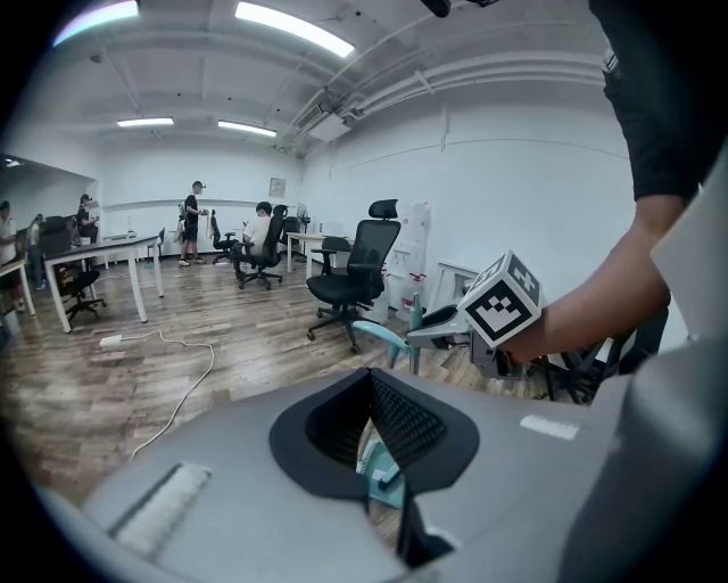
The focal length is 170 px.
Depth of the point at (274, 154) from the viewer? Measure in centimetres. 364 centimetres
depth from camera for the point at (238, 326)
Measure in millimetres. 1298 millimetres
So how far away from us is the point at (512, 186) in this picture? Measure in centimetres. 123 centimetres
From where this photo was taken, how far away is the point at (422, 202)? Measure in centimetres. 198 centimetres
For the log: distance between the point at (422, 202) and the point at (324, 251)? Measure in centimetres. 141 centimetres
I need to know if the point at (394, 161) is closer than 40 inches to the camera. no
